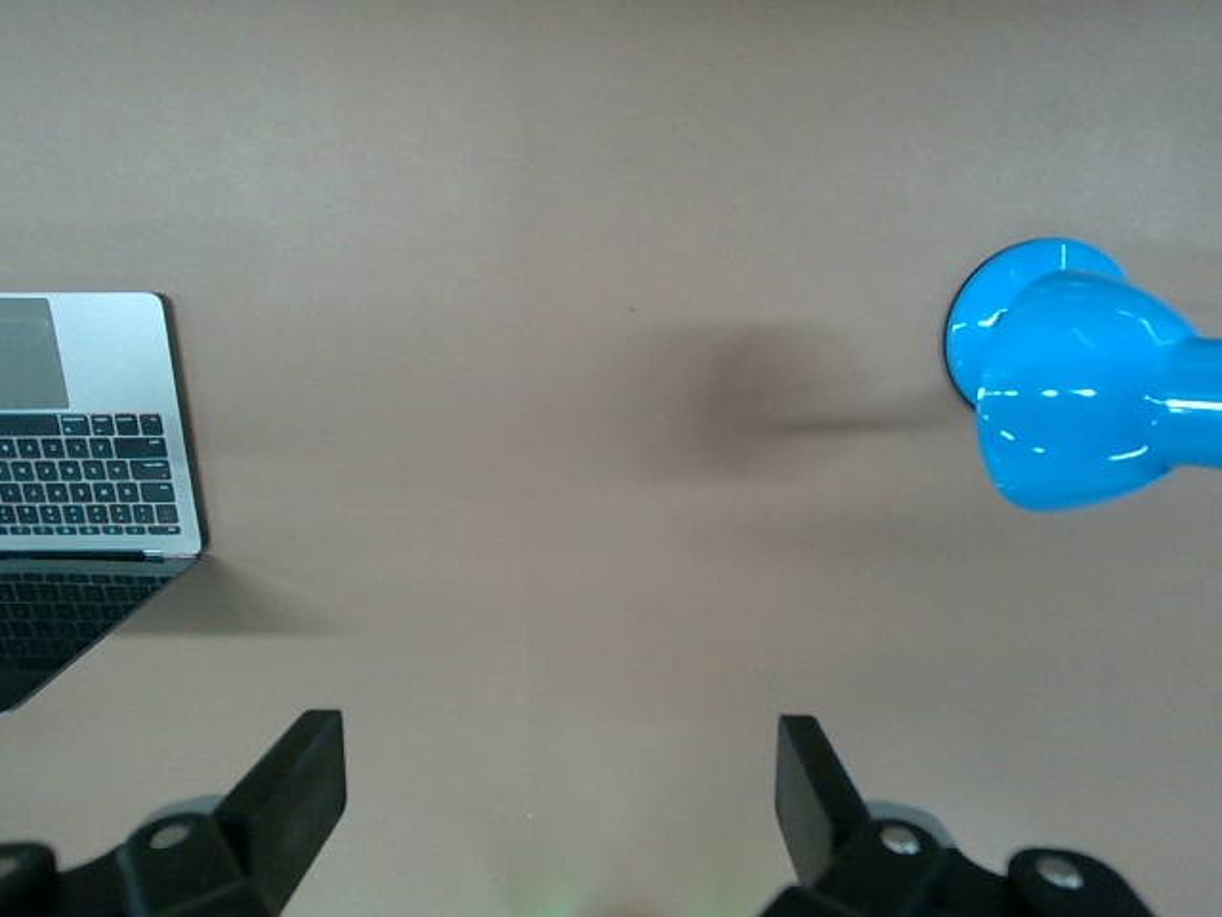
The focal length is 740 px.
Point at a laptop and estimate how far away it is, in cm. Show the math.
Position in the image: (100, 507)
Edges: (103, 293), (103, 637)
Size in the image = 637 - 293 = 344 px
True size ≈ 25.4 cm
Depth = focal length · true size / size in the image = 740 · 25.4 / 344 = 54.6 cm
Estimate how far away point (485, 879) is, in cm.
69.6
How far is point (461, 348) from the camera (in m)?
0.570
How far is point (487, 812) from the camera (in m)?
0.677
